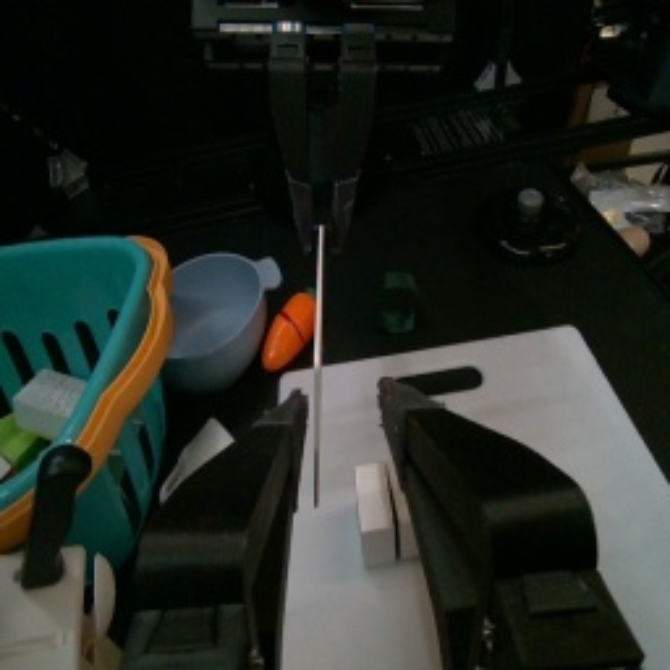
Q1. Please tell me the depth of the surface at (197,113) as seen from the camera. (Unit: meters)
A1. Roughly 0.601 m.

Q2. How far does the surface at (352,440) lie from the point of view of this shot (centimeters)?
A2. Roughly 30.4 cm.

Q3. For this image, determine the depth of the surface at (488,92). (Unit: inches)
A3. Roughly 23.8 in.

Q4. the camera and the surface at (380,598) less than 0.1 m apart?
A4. No.

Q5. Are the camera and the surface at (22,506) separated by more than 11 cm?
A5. Yes.

